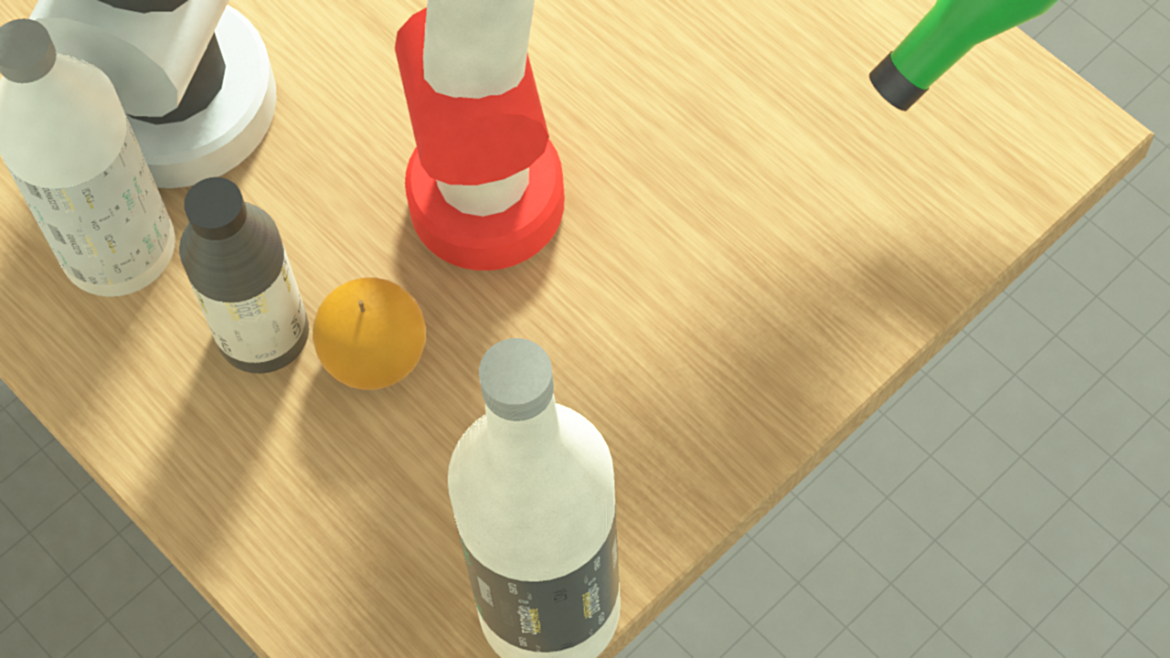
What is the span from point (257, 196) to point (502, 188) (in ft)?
0.538

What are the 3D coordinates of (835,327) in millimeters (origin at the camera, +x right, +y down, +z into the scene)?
(142, -1, 1209)

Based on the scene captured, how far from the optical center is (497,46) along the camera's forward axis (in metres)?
1.061

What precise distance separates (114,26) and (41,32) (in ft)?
0.237

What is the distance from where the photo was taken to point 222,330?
1163 mm

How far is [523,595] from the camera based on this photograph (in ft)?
3.314

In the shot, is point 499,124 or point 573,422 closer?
point 573,422

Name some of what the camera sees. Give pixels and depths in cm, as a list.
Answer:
- bottle [79, 165]: 110.6 cm

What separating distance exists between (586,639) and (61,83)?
0.388 m

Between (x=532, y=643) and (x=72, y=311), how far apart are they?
0.352m

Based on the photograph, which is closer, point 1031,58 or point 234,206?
point 234,206

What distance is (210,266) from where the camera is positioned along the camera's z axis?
3.625 feet

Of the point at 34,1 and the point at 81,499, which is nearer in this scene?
the point at 34,1

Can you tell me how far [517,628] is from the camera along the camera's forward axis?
1060 mm

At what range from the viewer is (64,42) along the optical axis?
1153 millimetres

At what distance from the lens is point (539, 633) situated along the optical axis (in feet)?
3.484

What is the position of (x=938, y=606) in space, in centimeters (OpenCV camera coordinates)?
(30.0, 23.6, 181.1)

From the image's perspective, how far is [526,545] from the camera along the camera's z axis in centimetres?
95.4
